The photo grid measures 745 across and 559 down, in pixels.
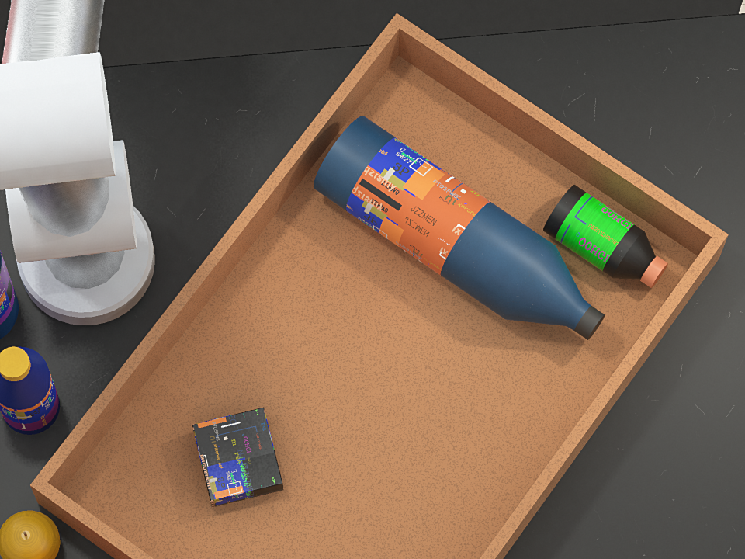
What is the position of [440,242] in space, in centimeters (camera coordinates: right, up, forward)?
(6.6, 3.6, 284.7)

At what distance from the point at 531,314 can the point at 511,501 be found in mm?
185

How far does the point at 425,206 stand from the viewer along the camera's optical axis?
284.8 centimetres

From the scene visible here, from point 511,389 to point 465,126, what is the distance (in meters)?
0.281

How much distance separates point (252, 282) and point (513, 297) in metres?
0.270

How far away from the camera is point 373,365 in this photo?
2.889 meters

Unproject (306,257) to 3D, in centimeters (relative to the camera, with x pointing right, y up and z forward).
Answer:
(-6.7, 2.2, 292.3)

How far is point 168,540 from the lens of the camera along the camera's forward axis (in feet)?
9.297

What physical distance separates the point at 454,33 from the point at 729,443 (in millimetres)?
698

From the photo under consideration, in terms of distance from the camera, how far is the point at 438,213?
2.846 metres

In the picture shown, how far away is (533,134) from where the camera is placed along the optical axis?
9.624ft

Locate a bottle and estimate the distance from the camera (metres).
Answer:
(604, 237), 2.874 metres

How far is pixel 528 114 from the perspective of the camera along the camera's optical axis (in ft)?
9.496

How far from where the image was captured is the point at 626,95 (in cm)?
298.2

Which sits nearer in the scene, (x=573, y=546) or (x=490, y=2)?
(x=573, y=546)

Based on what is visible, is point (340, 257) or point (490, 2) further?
point (490, 2)

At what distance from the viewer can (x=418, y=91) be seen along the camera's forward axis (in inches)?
117.26
